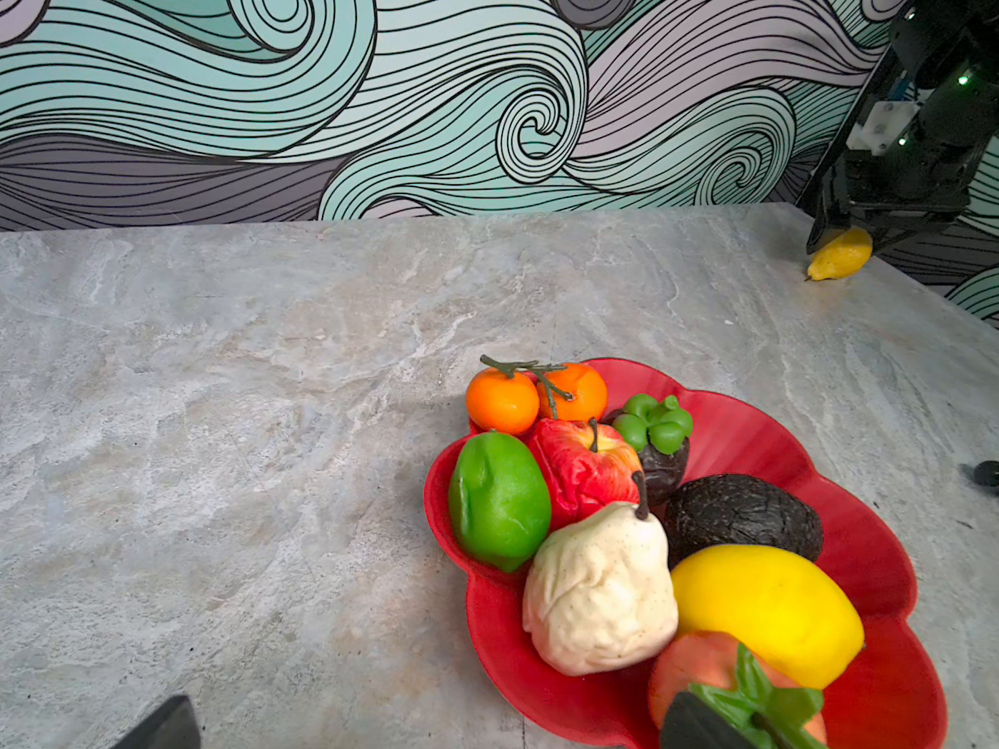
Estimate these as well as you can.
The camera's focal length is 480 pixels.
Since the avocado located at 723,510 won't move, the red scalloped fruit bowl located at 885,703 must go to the left in the image to meet it.
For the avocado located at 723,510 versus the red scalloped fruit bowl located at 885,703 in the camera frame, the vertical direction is up.
